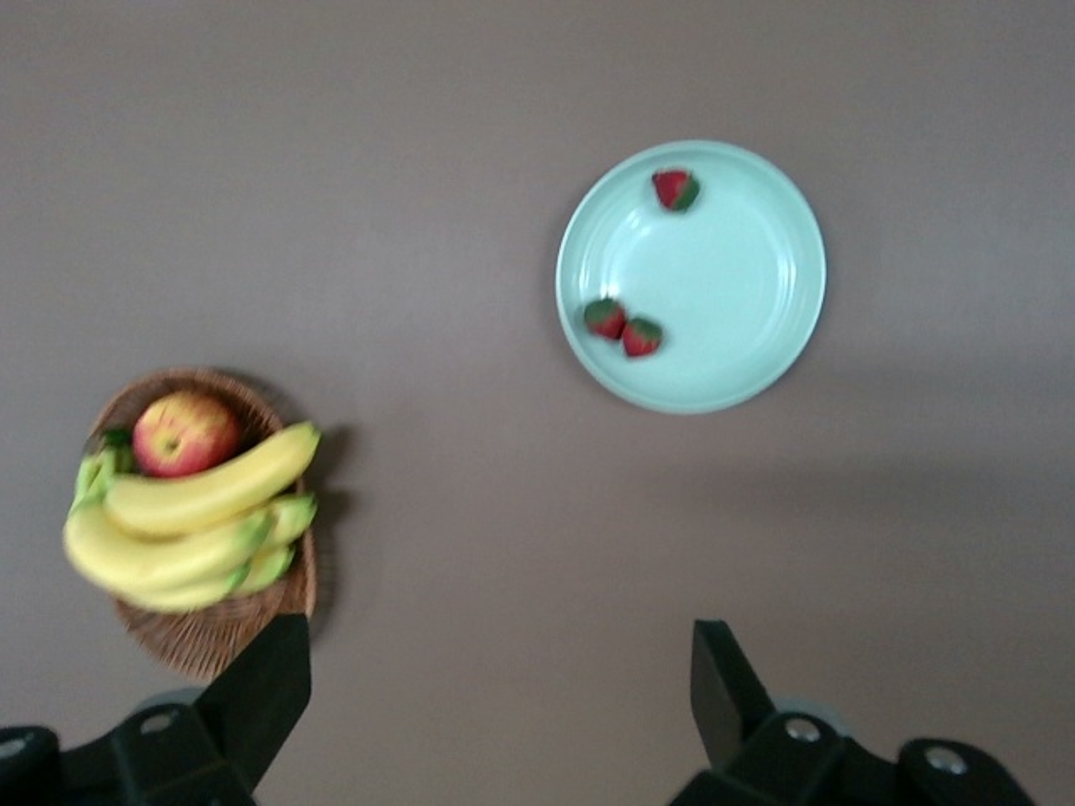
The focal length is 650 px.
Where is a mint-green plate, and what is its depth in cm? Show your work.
Pixel: (726, 272)
Edges: (691, 141), (691, 412)
Apparent size = 412 - 141 = 271 px
Real size ≈ 20.1 cm
Depth = focal length × real size / apparent size = 650 × 20.1 / 271 = 48.2 cm
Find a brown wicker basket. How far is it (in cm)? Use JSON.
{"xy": [199, 642], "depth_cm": 59.0}
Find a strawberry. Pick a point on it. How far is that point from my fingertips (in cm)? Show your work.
Where the fingertips would meet: at (501, 656), depth ≈ 16.4 cm
Strawberry: at (677, 188), depth ≈ 47.6 cm
Ahead = object depth - fingertip depth = 47.6 - 16.4 = 31.2 cm
Right of the fingertips ≈ 10.9 cm
Down from the fingertips ≈ -22.5 cm
Distance = √(ahead² + right² + down²) = √(31.2² + 10.9² + (-22.5)²) = 40.0 cm
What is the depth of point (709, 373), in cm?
51.2
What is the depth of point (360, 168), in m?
0.54
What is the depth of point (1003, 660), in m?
0.51
